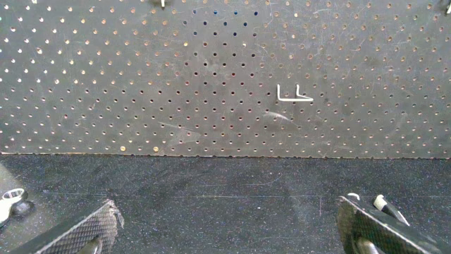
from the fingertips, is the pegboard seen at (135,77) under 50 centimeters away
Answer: Yes.
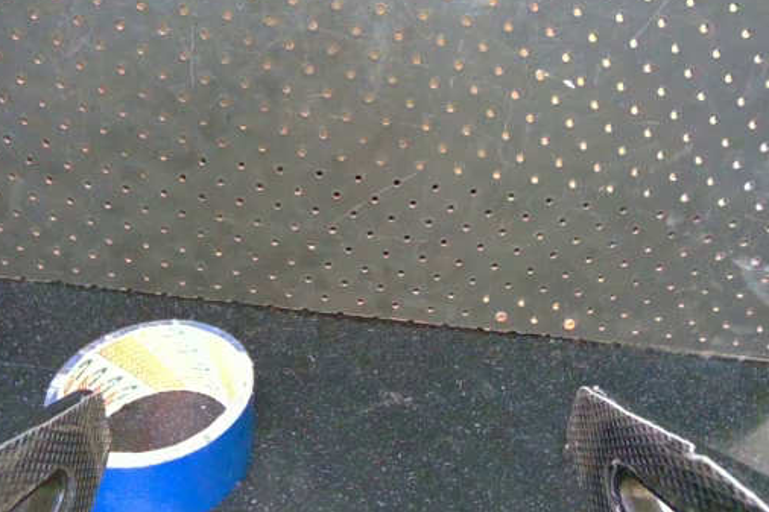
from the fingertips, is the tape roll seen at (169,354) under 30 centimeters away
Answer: Yes.
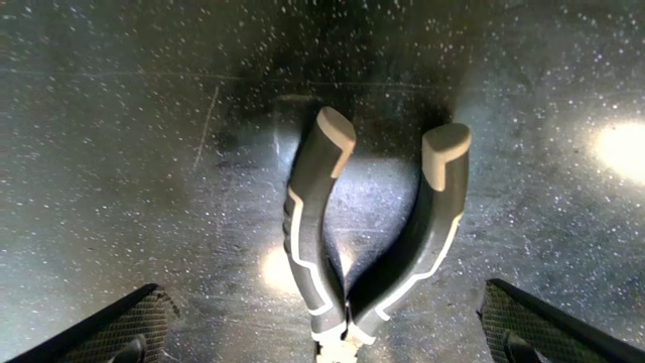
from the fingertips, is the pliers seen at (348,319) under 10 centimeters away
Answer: Yes.
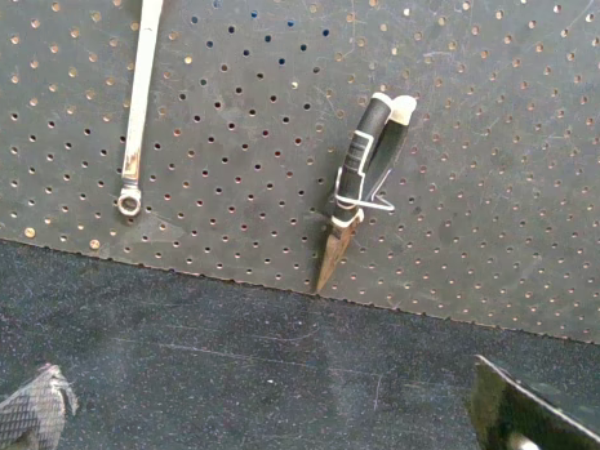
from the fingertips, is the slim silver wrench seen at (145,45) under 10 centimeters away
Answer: No.
